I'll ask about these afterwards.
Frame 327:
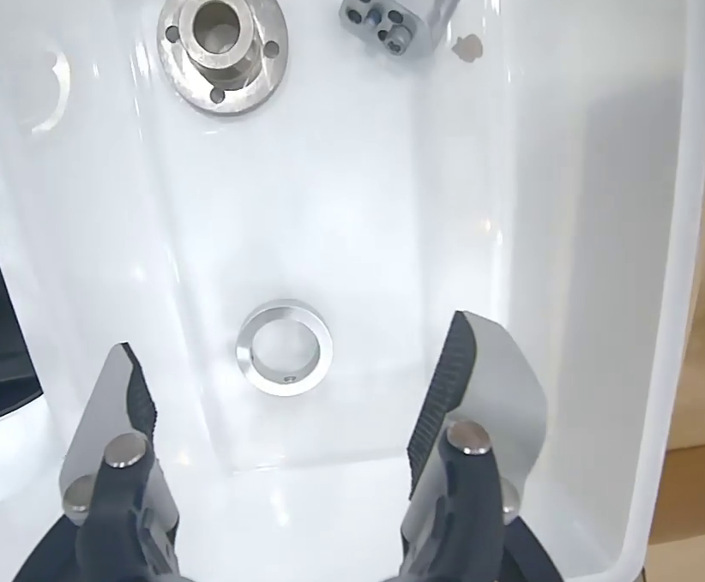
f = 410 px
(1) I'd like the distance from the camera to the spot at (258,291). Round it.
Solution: 8 inches
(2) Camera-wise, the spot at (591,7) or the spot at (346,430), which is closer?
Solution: the spot at (591,7)
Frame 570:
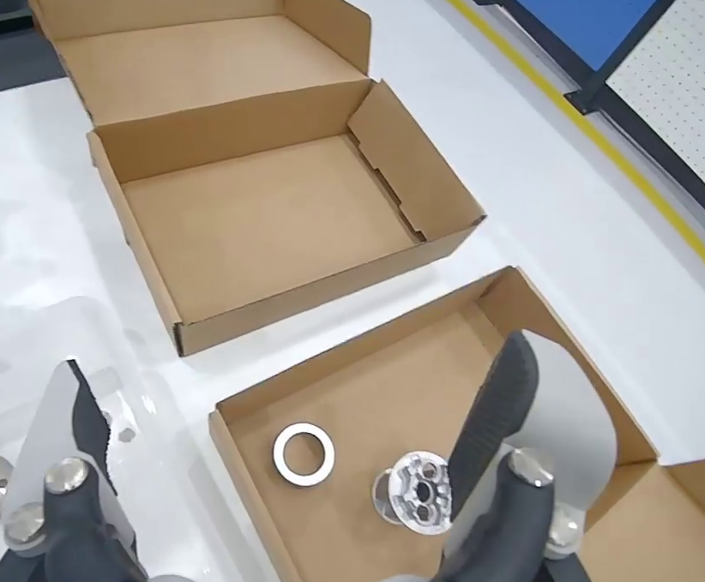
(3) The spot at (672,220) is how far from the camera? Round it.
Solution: 28 inches
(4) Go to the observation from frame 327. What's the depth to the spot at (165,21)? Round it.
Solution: 7 inches
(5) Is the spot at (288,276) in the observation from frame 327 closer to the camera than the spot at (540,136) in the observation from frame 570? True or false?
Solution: true
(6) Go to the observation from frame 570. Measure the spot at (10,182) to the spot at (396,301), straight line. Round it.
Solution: 15 inches
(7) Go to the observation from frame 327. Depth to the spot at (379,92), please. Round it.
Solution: 8 inches
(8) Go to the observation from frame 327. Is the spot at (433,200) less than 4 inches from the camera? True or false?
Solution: false
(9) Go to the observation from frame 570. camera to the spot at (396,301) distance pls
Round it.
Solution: 17 inches
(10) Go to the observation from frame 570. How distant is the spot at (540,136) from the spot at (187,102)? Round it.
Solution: 23 inches
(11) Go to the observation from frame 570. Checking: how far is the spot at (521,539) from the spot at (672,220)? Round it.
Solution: 33 inches
